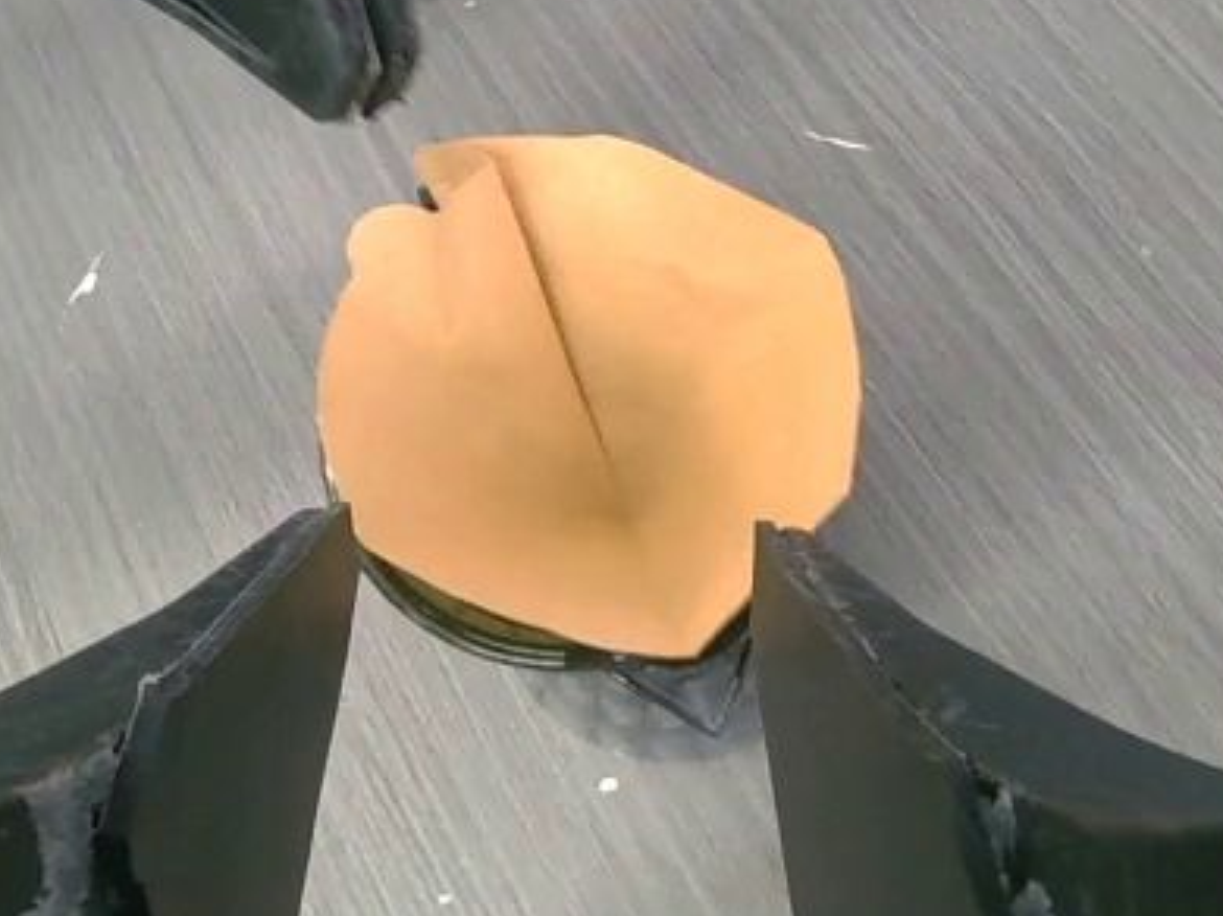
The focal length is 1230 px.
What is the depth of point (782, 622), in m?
0.131
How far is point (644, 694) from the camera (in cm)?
39.2
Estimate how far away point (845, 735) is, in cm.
10.3
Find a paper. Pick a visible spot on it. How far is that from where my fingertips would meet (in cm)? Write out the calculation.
Where the fingertips would meet: pixel (546, 549), depth ~ 14.9 cm
Paper: pixel (587, 368), depth ~ 23.5 cm
Ahead = object depth - fingertip depth = 23.5 - 14.9 = 8.6 cm
Right of the fingertips ~ 0.6 cm
Down from the fingertips ~ -2.4 cm
Straight-line distance = sqrt(ahead**2 + right**2 + down**2) = sqrt(8.6**2 + 0.6**2 + (-2.4)**2) = 8.9 cm
